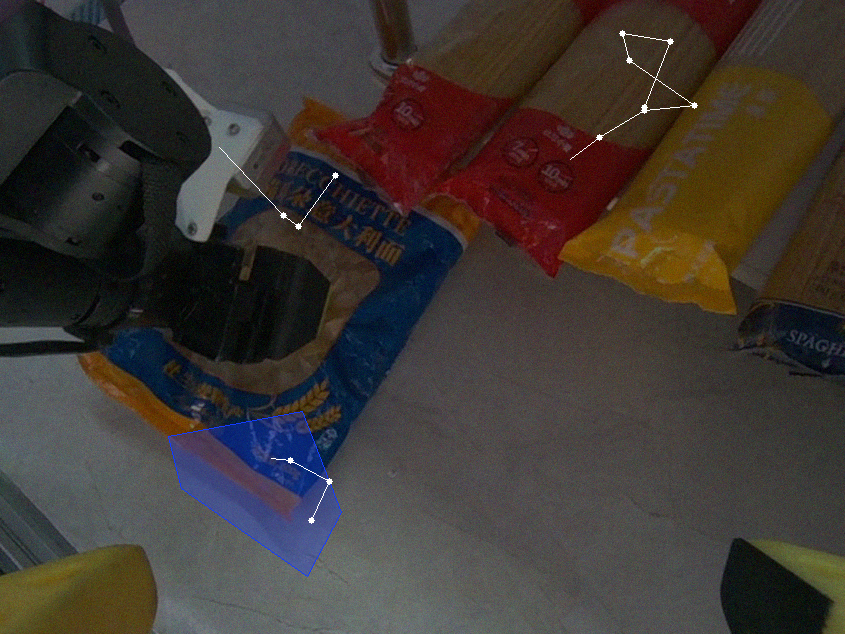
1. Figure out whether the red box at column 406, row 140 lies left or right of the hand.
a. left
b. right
a
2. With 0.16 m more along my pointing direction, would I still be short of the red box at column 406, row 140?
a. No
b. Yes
b
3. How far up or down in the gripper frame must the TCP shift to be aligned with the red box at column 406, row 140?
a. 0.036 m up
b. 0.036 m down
a
